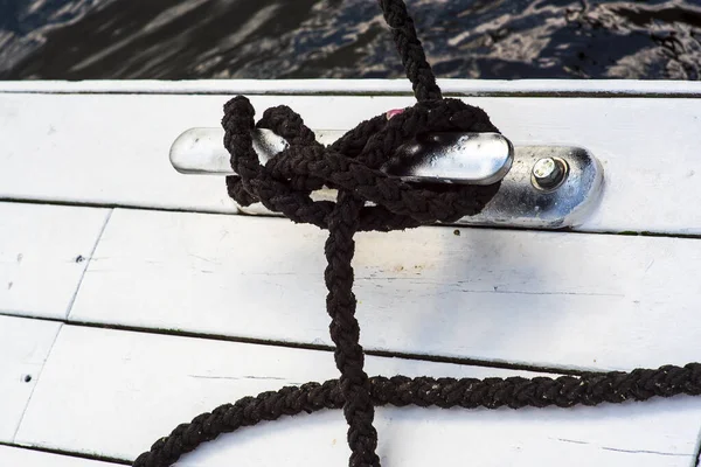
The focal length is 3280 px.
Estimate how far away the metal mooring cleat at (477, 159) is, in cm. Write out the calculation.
Opposite edges: (169, 161), (603, 186)
Actual size ≈ 28.0 cm
Size in pixels = √((603 - 169)² + (186 - 161)²) = 435 px
Distance from the camera = focal length × actual size / size in pixels = 3280 × 28.0 / 435 = 211.1 cm
